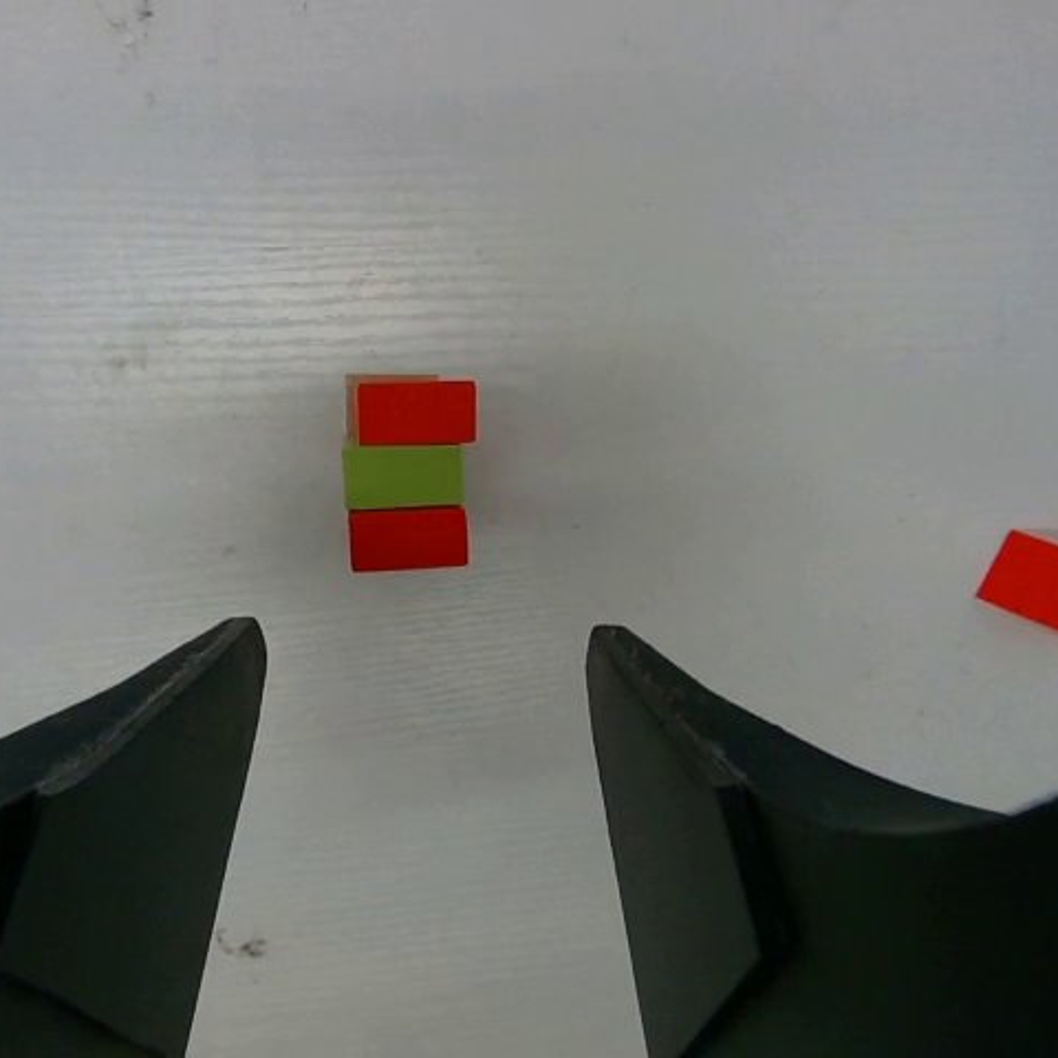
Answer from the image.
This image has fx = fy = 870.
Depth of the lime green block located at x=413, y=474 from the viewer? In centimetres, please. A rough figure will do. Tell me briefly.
It's 18 centimetres away.

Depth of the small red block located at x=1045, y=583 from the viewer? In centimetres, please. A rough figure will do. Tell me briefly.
About 27 centimetres from the camera.

